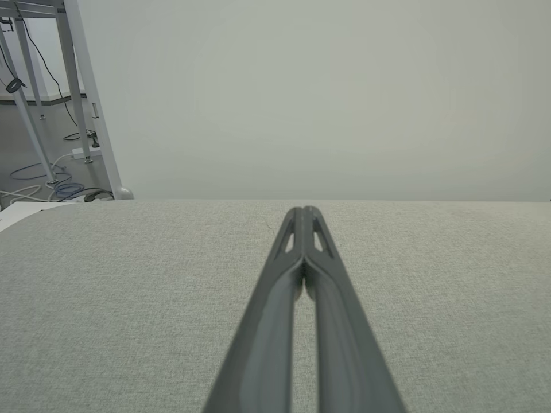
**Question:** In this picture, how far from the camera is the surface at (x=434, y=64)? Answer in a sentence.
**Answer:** The surface at (x=434, y=64) has a depth from the camera of 21.5 inches.

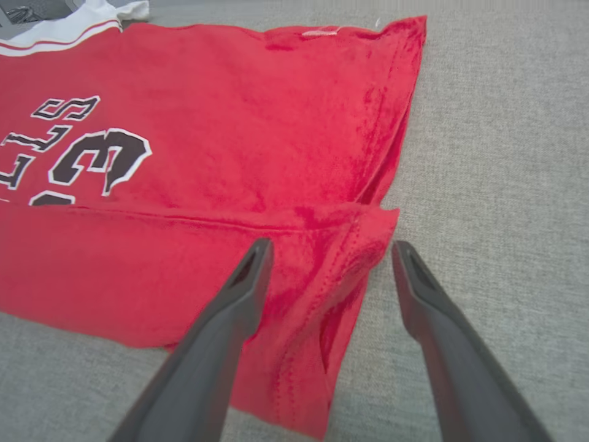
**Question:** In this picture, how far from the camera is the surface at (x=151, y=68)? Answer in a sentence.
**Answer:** The surface at (x=151, y=68) has a depth from the camera of 9.6 inches.

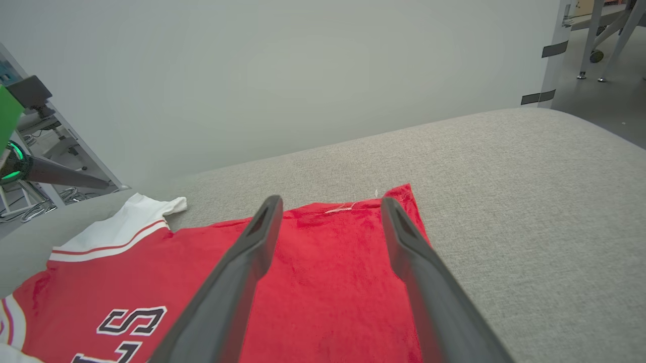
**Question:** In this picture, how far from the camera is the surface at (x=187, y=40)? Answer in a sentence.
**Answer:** The surface at (x=187, y=40) has a depth from the camera of 20.3 inches.

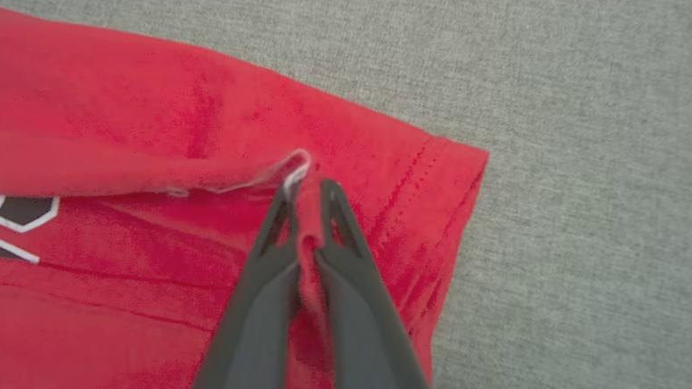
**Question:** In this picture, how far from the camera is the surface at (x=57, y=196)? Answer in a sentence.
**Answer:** The surface at (x=57, y=196) has a depth from the camera of 5.8 inches.

